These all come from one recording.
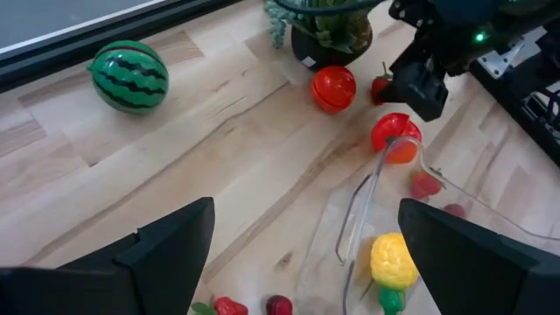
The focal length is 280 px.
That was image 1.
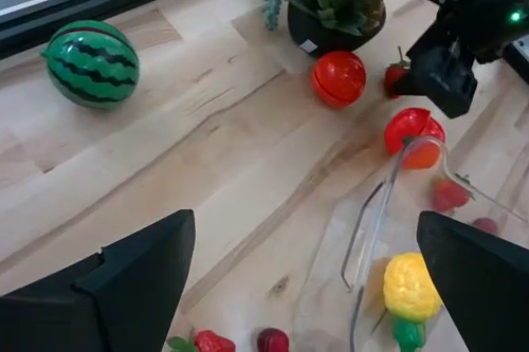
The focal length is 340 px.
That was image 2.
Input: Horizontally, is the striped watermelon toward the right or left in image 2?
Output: Left.
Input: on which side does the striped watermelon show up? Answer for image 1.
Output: Left.
